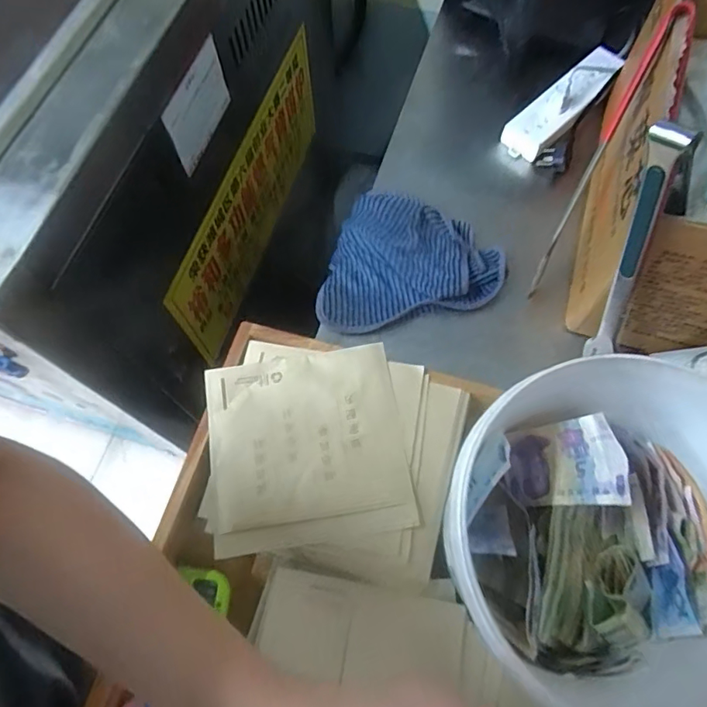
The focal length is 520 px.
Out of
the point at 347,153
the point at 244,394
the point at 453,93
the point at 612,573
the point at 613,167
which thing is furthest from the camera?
the point at 347,153

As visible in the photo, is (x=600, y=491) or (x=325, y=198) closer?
(x=600, y=491)

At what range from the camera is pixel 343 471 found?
17.99 inches

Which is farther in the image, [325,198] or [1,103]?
[325,198]

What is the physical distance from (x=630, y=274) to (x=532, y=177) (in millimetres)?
309

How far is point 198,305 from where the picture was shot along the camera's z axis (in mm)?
840

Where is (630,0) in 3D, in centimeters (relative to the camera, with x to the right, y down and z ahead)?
(35.9, -45.7, 67.3)

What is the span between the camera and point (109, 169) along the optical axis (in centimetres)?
56.3

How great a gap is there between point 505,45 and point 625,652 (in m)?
0.729

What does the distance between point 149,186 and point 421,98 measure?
377mm

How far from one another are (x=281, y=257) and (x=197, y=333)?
764mm

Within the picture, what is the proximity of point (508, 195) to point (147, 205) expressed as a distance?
465 millimetres

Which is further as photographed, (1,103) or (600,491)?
(1,103)

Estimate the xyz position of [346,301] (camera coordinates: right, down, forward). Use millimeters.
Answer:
(-7, -59, 587)

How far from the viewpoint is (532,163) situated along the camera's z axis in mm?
662

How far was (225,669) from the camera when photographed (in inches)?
9.51

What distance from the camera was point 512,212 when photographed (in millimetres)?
695

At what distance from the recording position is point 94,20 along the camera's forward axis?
585mm

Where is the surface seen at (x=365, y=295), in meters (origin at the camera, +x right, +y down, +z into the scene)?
(0.014, -0.065, 0.585)

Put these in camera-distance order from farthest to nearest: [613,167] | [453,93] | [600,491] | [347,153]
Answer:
[347,153]
[453,93]
[613,167]
[600,491]

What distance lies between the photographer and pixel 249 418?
18.82 inches

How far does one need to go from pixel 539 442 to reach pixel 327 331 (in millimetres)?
252

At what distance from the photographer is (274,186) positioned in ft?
3.318
